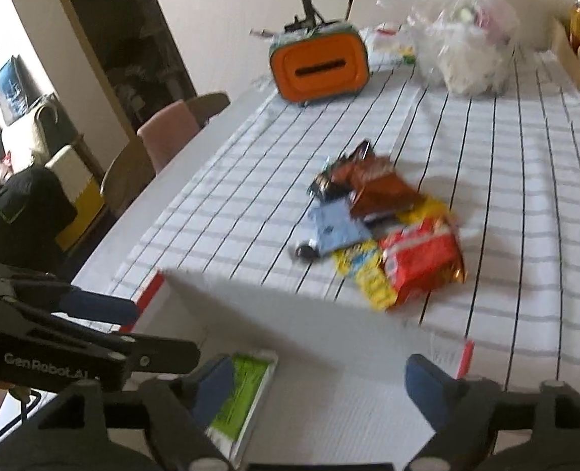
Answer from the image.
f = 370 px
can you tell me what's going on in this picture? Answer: a black gripper is over an open white box on a patterned tablecloth, with a small pile of colorful packets and other items behind it.
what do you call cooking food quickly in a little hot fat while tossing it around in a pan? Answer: sautéing
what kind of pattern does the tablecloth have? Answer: dark diamonds and thin lines on white
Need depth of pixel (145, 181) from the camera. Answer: 0.903 m
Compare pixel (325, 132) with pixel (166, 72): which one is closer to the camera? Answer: Pixel (325, 132)
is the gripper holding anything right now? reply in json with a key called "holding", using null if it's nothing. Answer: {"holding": null}
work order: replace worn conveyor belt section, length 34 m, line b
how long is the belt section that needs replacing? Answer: 34 m
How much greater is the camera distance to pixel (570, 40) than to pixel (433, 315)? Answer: 0.252 m
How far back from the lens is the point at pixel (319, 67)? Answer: 0.690 m
